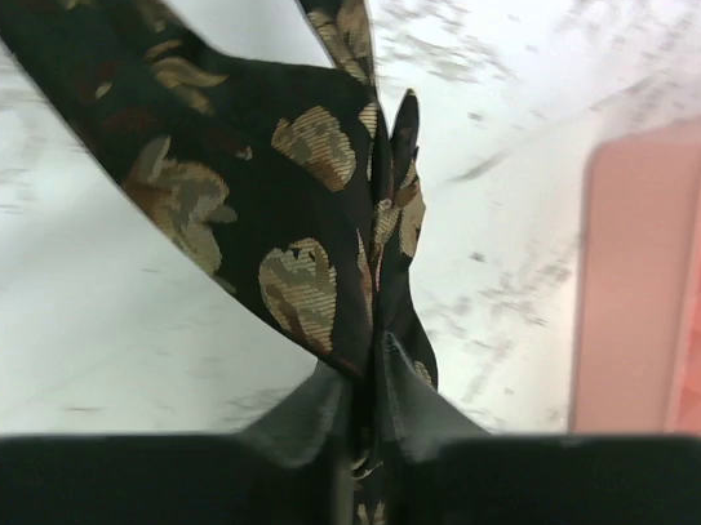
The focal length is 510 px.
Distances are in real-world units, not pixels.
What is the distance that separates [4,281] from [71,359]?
3.8 cm

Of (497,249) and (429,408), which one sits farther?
(497,249)

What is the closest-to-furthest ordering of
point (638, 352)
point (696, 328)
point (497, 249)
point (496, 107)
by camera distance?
point (496, 107) < point (497, 249) < point (638, 352) < point (696, 328)

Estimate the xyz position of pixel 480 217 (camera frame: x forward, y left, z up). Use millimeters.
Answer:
(306, -80, 27)

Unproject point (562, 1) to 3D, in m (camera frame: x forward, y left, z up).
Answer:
(0.303, -0.129, 0.159)

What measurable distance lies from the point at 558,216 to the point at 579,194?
2.6cm

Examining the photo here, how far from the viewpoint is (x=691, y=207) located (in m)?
0.292

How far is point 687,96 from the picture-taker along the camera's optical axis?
414 millimetres

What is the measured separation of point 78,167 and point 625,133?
0.366m

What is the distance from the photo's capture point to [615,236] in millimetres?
343

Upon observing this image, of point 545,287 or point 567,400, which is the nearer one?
point 545,287

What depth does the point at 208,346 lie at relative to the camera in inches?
8.94

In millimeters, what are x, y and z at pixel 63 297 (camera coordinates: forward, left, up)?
(191, 106, -13)

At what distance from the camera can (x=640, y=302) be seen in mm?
338

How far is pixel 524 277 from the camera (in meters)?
0.344

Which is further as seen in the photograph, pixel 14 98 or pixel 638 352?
pixel 638 352

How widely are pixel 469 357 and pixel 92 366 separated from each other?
0.223m

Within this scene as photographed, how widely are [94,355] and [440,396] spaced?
0.159 meters

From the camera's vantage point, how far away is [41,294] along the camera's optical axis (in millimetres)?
187

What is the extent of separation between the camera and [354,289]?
12.0 centimetres

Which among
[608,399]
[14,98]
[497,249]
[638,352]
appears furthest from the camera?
[608,399]

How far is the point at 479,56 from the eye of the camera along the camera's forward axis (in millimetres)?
276

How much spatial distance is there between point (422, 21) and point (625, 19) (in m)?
0.185
